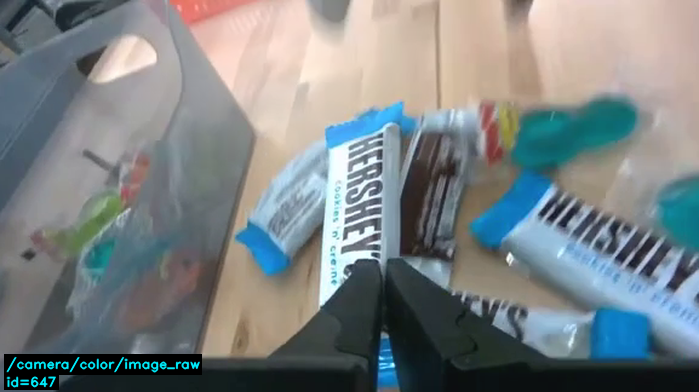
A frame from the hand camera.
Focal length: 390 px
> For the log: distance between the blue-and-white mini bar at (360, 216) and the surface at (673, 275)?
Looks like 87 millimeters.
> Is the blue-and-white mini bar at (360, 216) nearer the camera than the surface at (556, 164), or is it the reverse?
the blue-and-white mini bar at (360, 216)
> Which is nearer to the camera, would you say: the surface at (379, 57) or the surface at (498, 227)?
Pretty sure it's the surface at (498, 227).
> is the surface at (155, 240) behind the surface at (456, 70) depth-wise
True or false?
False
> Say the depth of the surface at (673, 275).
I'd say 104 millimeters.
